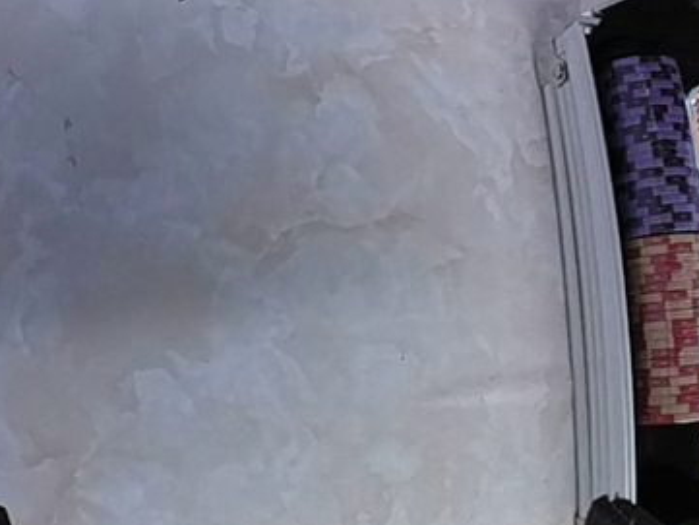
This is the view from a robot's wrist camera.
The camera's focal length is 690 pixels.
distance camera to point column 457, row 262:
9.8 inches
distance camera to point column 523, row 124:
10.5 inches
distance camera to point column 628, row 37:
9.6 inches
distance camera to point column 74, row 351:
8.0 inches
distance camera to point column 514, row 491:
9.5 inches
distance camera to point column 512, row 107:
10.5 inches
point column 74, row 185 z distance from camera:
8.2 inches
